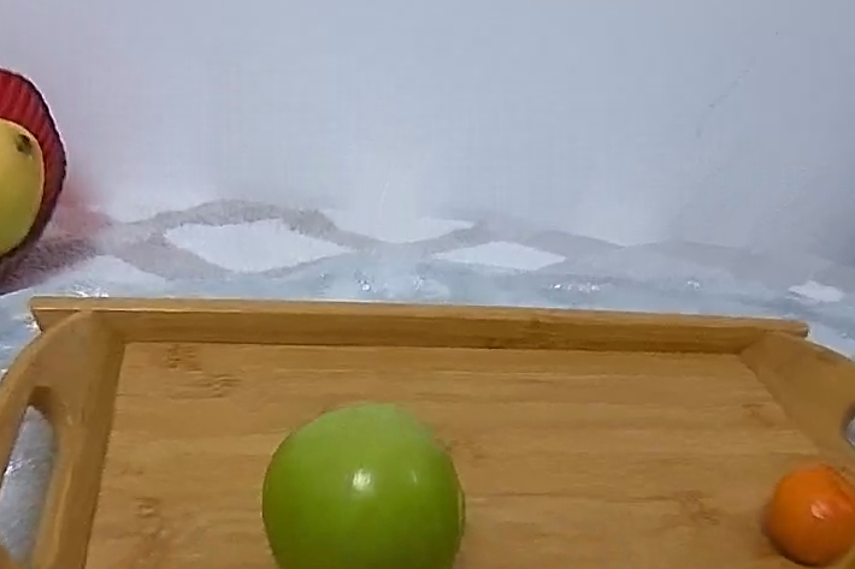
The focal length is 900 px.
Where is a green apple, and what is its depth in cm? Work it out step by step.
Location: (359, 489)
Opposite edges: (262, 514), (462, 494)
Span in pixels = √((462 - 262)² + (514 - 494)²) = 201 px
True span ≈ 5.7 cm
Depth = focal length × true span / span in pixels = 900 × 5.7 / 201 = 25.5 cm
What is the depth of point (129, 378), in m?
0.363
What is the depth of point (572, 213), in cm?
67.9
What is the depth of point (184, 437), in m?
0.333
